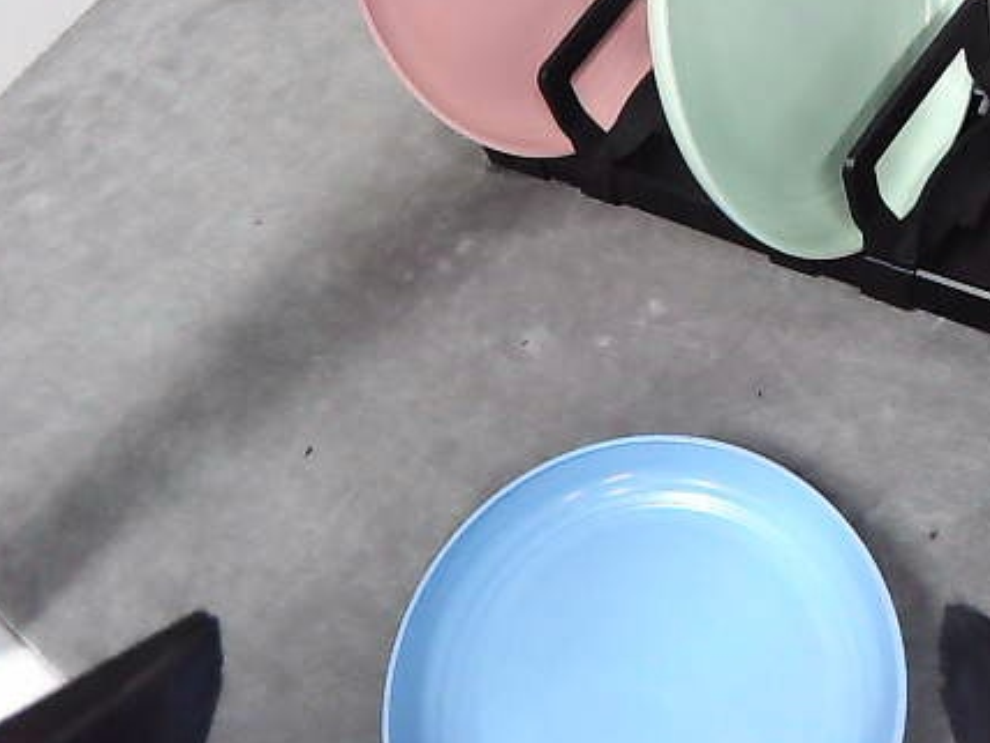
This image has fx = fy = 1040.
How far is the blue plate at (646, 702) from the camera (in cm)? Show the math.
True size ≈ 19.5 cm
Edges: (387, 694), (905, 694)
Size in pixels = 905 - 387 = 518 px
Depth = focal length * true size / size in pixels = 1040 * 19.5 / 518 = 39.2 cm
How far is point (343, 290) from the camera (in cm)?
57.7
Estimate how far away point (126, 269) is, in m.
0.648
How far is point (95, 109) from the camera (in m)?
0.756
